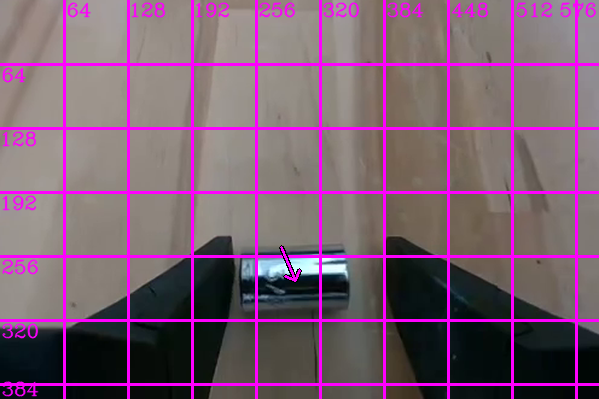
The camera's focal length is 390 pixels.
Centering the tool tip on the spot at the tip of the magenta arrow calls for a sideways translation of 0.5 cm left.
